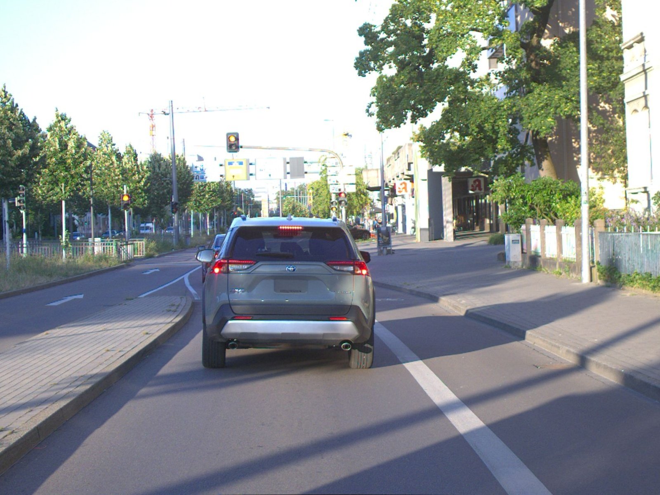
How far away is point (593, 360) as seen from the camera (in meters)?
16.0

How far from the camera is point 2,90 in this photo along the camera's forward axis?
148ft

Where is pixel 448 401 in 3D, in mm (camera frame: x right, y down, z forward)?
(1074, 1390, 12838)

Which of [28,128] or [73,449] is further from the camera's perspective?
[28,128]

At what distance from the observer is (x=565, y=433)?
1086 cm

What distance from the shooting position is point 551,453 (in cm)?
977

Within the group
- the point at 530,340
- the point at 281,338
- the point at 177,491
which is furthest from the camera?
the point at 530,340

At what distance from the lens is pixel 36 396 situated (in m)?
12.2

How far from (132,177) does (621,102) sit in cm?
3353

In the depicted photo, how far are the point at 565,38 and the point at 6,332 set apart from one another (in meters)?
31.6

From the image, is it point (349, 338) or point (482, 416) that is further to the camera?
point (349, 338)

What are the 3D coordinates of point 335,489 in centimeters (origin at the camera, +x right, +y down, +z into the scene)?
(3, 142, 837)

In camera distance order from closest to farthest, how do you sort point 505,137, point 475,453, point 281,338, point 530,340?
point 475,453
point 281,338
point 530,340
point 505,137

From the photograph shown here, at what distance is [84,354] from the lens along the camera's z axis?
16.1 meters

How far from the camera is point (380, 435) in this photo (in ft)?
35.0

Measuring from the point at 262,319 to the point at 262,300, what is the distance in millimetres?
193

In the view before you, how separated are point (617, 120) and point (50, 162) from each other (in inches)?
863

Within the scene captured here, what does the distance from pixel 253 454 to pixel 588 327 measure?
11.2 meters

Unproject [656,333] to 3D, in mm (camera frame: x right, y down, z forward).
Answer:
(4206, 1100, 18232)

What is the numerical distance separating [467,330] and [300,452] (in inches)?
490

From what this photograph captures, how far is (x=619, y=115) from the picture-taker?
49.5 m

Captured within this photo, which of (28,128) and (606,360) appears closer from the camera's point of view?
(606,360)

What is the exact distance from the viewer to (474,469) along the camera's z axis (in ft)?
30.0
